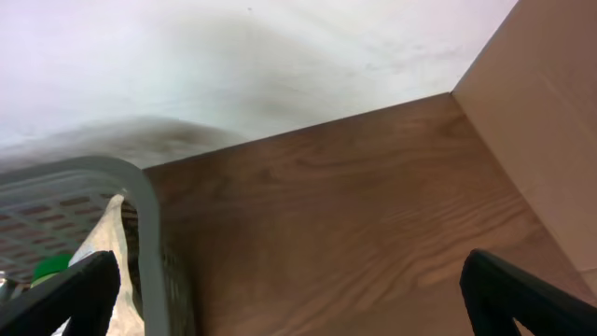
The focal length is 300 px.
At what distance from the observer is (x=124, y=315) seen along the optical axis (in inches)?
10.47

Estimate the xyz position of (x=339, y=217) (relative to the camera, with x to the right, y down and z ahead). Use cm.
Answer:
(7.8, 9.0, 54.6)

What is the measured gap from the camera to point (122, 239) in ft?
0.933

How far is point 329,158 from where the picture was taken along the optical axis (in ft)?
1.972

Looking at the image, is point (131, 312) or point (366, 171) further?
point (366, 171)

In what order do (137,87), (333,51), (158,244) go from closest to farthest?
(158,244), (137,87), (333,51)

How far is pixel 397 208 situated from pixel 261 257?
26.1 centimetres

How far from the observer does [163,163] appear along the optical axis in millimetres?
588

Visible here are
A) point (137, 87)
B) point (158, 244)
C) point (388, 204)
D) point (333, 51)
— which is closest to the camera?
point (158, 244)

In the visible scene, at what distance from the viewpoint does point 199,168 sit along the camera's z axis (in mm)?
585

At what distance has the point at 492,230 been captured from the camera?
0.543 meters

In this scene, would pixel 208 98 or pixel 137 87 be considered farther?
pixel 208 98

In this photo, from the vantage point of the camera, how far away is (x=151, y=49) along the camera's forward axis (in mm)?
370

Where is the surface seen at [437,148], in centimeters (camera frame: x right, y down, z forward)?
(29.1, -3.7, 61.8)

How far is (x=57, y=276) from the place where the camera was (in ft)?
0.248

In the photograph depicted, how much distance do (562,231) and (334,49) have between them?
49.9cm

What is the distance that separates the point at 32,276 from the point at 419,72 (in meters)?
0.712

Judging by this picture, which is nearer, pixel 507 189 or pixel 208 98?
pixel 208 98

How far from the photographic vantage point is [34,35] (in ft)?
1.031

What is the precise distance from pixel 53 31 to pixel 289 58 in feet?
0.925

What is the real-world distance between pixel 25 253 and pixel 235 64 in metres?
0.351

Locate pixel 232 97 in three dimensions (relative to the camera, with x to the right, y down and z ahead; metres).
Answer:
(-0.102, -0.112, 0.489)

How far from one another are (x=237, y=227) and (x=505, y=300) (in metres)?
0.489
